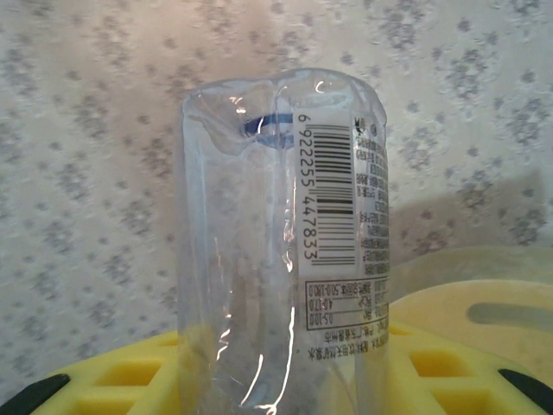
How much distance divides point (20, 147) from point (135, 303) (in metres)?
0.245

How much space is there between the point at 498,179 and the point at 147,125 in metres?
0.406

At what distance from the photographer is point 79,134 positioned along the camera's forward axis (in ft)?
1.280

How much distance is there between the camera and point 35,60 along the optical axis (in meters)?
0.363

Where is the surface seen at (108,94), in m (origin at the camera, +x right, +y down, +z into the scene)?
(-0.188, -0.126, 0.372)

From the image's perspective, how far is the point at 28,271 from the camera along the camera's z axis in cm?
46.6

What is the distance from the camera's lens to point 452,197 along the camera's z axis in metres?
0.395

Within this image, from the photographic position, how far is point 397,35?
1.099 feet

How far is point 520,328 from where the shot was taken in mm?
305

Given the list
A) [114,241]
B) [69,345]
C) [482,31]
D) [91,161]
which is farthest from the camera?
[69,345]

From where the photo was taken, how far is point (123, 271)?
1.501 feet

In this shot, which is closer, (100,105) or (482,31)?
(482,31)

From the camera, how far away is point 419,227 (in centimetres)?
41.1

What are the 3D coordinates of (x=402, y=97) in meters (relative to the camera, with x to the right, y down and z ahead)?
(0.132, -0.117, 0.357)

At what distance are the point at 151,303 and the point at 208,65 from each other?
327 mm

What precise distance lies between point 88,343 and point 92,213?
22.3 centimetres

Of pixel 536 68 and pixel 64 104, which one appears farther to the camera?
pixel 64 104

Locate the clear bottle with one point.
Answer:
(276, 243)
